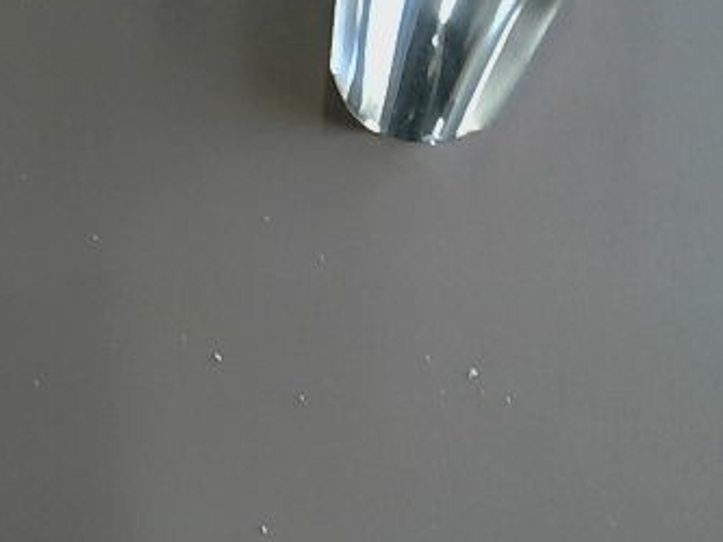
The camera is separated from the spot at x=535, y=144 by 0.423 m.
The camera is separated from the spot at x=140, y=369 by 0.396 m.
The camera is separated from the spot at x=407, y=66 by 0.400 m.
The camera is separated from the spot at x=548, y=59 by 0.425 m.
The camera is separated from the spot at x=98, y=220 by 0.396 m.
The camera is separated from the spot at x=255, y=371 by 0.403 m.
